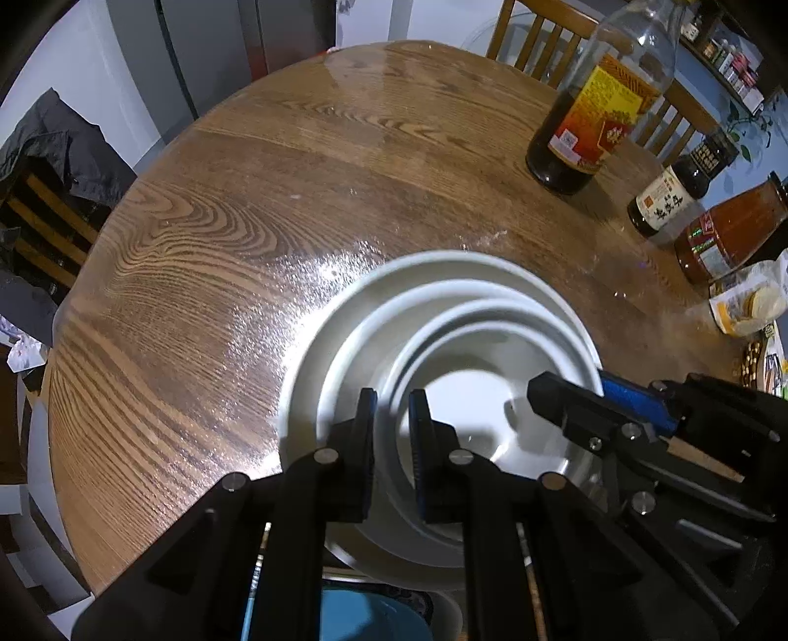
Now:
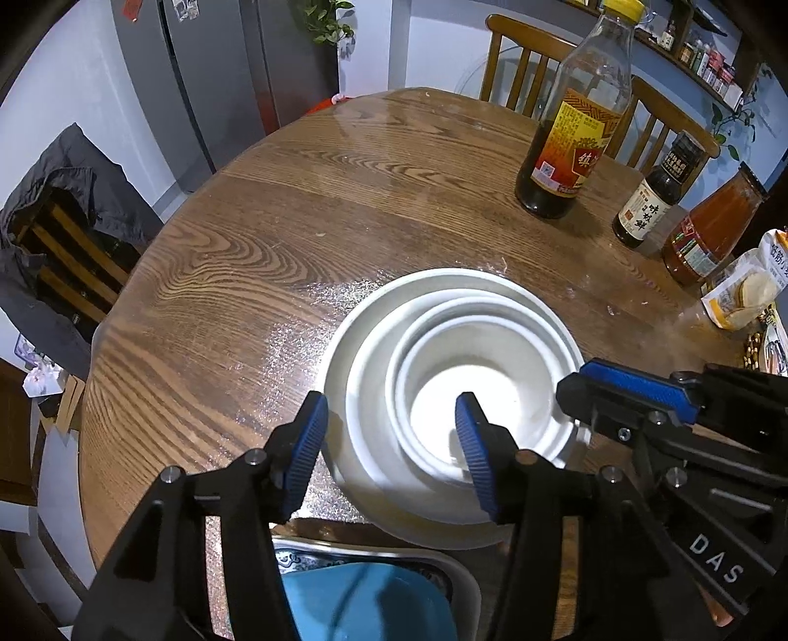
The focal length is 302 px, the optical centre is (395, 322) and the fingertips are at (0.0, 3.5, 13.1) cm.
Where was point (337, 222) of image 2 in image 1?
[317, 182]
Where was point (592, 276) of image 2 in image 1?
[603, 263]
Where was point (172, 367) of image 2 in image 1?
[129, 356]
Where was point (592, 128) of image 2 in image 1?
[627, 101]
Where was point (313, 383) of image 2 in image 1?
[280, 381]
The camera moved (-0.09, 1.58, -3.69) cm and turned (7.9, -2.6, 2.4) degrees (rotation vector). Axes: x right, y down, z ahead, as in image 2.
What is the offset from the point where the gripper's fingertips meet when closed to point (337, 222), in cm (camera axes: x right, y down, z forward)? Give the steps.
Match in image 1: (317, 182)
Lens distortion: too large to triangulate
Depth ≈ 24.9 cm
Right of the camera ≈ -5.0 cm
Down from the camera ≈ -8.7 cm
From the fingertips = (right, down, depth) - fingertips = (-5.0, -8.7, 24.9) - (0.0, 3.5, 13.1) = (-5.0, -12.2, 11.8) cm
Would closing now pinch that exact spot? no
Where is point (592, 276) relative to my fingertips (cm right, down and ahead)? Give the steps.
Match in image 1: (603, 263)
Lens distortion: too large to triangulate
Depth ≈ 24.1 cm
Right of the camera ≈ 18.7 cm
Down from the camera ≈ -4.3 cm
From the fingertips = (right, down, depth) - fingertips = (18.7, -4.3, 24.1) - (0.0, 3.5, 13.1) = (18.7, -7.8, 11.0) cm
Would closing now pinch that exact spot? no
